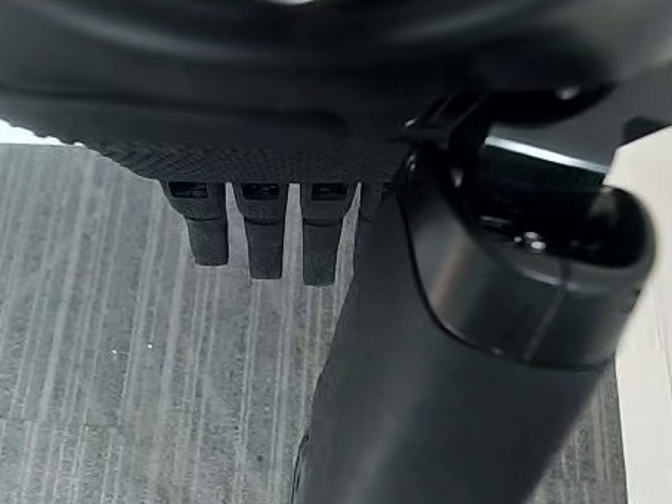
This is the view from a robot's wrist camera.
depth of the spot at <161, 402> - 55.1 centimeters
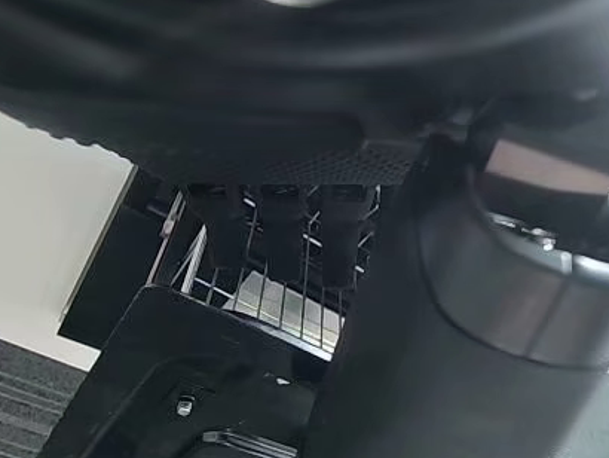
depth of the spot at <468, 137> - 6.1 centimeters
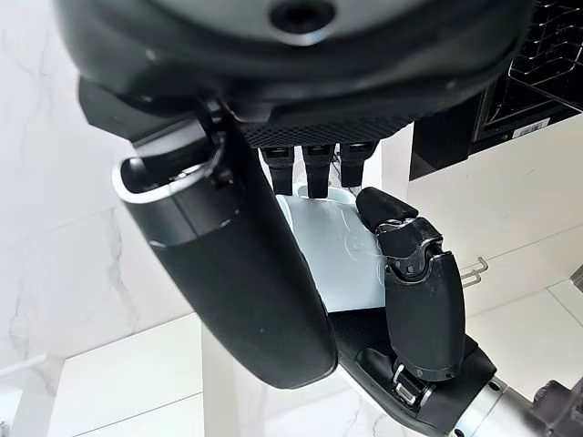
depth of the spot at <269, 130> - 8.1 centimeters
